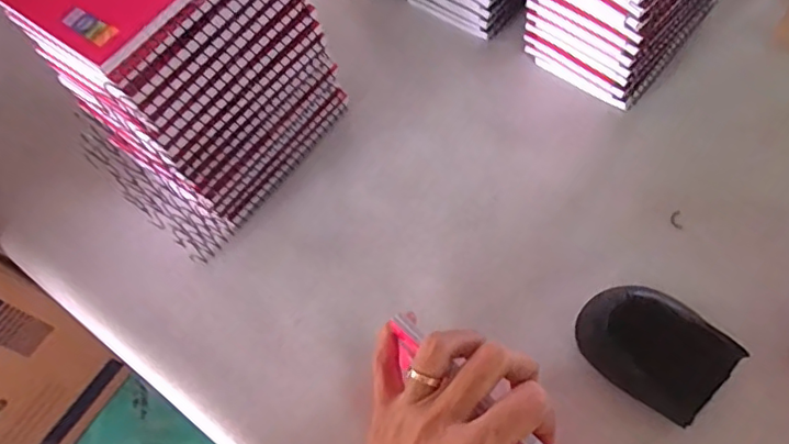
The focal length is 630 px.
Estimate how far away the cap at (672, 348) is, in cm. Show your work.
Opposite edges: (588, 300), (716, 392)
True size ≈ 9.6 cm
Apparent size = √((716 - 588)² + (392 - 300)²) = 158 px
Distance = focal length × true size / apparent size = 630 × 9.6 / 158 = 38.3 cm
